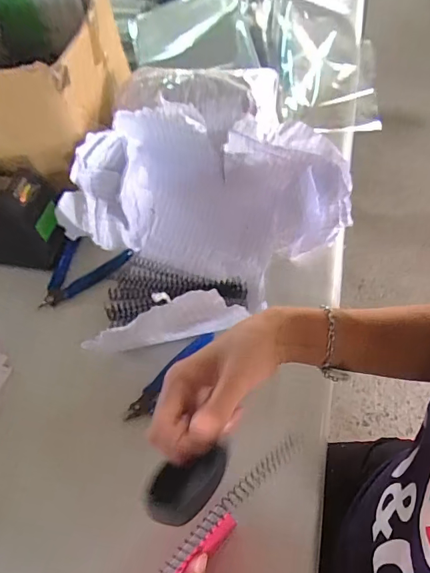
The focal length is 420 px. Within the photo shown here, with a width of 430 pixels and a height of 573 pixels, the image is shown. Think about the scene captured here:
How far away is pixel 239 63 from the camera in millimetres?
776

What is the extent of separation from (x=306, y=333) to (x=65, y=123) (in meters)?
0.360

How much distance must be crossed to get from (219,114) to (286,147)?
3.33 inches

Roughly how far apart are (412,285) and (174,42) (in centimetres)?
98.0

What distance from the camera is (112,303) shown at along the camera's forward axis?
50.1 cm

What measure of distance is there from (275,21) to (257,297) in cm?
46.3

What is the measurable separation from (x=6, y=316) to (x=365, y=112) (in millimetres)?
575

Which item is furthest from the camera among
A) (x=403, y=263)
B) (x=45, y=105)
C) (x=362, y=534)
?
(x=403, y=263)

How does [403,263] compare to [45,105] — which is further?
[403,263]

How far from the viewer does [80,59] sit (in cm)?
54.6

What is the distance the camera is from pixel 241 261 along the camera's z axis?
0.528 metres

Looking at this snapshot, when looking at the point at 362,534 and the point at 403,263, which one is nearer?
the point at 362,534

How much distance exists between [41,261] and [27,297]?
0.152ft

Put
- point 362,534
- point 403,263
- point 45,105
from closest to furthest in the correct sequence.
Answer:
point 362,534, point 45,105, point 403,263

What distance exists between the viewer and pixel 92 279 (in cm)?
53.0

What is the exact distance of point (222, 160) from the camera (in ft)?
1.839

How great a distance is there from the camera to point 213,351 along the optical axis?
307 mm

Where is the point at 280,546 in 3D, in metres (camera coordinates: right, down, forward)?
(0.060, 0.241, 0.331)

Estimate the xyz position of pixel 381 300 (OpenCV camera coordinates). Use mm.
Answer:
(568, 66, 1368)

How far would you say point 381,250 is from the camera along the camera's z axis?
4.905ft

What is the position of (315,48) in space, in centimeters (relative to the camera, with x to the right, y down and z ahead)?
(17.3, -35.2, 77.8)

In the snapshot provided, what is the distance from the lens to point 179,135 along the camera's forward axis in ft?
1.772

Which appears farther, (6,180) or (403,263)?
(403,263)
